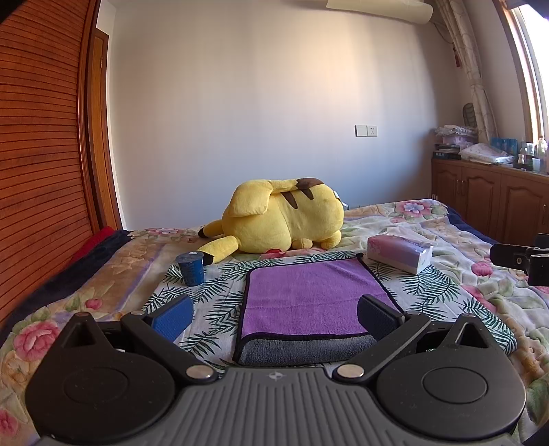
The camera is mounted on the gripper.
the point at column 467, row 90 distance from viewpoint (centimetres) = 138.0
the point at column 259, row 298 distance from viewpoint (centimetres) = 49.2
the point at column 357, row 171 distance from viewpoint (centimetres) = 173.9
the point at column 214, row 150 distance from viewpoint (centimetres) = 165.1
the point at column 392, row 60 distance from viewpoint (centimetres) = 146.2
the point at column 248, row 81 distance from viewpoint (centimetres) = 150.9
